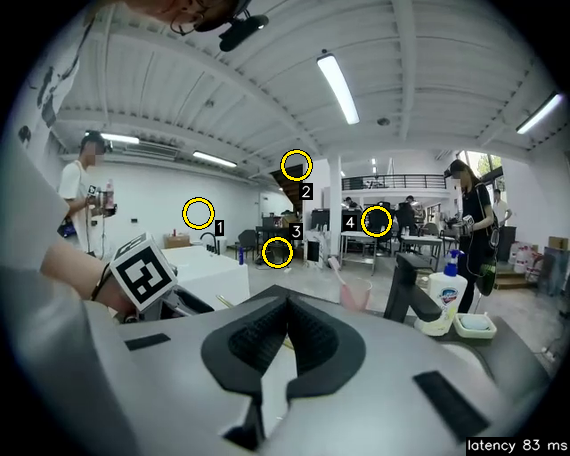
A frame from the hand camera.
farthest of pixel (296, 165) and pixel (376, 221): pixel (296, 165)
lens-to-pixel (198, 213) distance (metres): 4.37
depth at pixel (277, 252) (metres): 4.33
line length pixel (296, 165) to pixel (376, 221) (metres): 2.87
